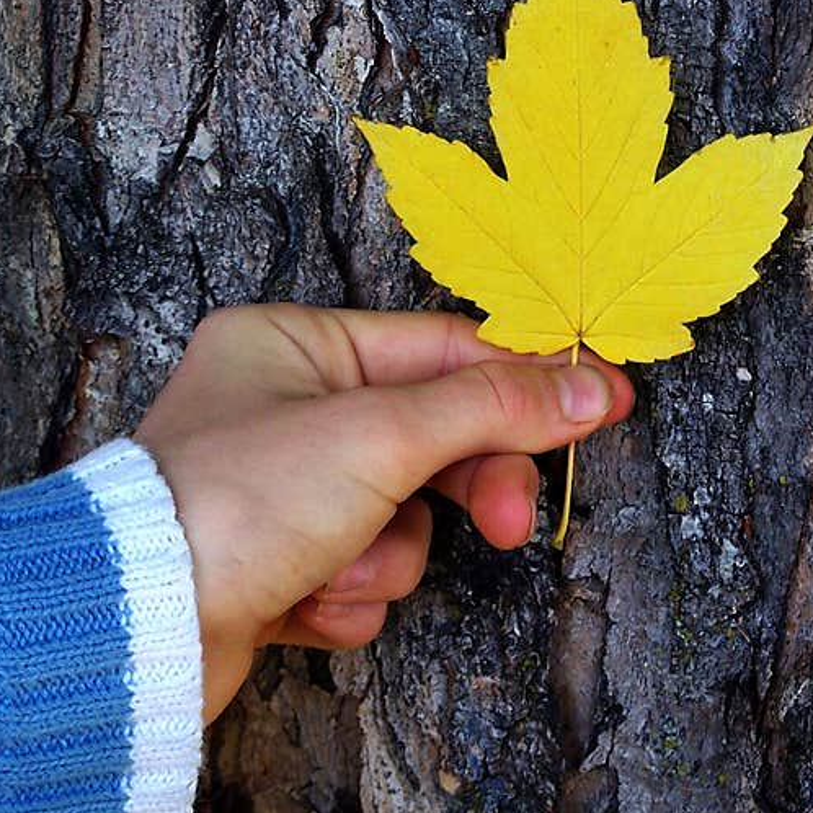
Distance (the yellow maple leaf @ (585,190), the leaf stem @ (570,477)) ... 7.6 centimetres
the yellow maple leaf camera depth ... 50.4 centimetres
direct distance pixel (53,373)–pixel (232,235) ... 7.0 centimetres
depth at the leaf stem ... 53.0 centimetres
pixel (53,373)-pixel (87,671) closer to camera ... pixel (87,671)
